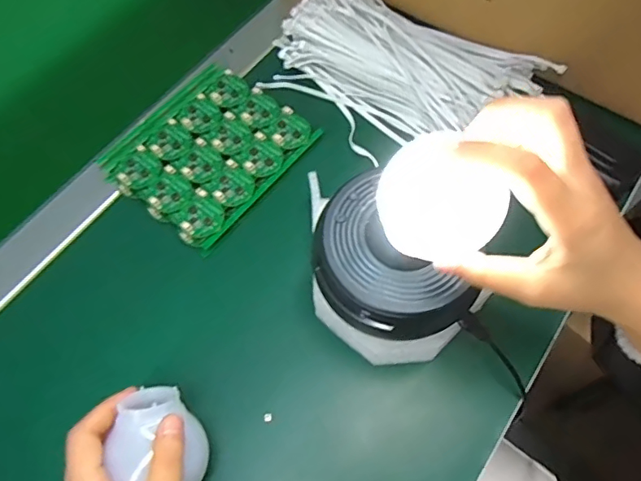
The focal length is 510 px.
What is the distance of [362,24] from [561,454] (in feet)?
2.52

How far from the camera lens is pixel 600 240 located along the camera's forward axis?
233mm

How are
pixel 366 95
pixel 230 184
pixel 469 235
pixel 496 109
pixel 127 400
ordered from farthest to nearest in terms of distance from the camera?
pixel 366 95 → pixel 230 184 → pixel 127 400 → pixel 469 235 → pixel 496 109

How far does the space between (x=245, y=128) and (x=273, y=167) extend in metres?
0.05

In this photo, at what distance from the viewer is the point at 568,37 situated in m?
0.42

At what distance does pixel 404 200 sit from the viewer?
26.0cm

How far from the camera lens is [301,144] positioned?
0.43 metres

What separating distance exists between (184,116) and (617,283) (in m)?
0.35

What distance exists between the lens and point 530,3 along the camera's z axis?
42.1 centimetres

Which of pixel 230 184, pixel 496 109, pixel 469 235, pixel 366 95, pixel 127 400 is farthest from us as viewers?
pixel 366 95

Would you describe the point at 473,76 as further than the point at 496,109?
Yes

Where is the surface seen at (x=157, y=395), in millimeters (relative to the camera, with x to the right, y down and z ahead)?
(-97, 92, 303)

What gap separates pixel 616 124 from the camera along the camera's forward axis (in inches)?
17.17

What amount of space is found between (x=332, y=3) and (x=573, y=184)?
32.4cm

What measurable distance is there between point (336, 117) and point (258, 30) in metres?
0.12

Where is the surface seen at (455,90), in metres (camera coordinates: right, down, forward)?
(0.115, -0.127, 0.431)

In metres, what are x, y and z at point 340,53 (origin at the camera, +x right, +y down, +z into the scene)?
(0.018, -0.168, 0.463)

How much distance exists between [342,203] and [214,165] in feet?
0.52

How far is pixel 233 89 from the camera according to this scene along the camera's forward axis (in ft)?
1.51

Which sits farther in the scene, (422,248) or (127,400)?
(127,400)

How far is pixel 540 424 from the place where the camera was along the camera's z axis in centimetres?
84.9

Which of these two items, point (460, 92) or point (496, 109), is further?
point (460, 92)

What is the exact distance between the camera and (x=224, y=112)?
45.2 cm
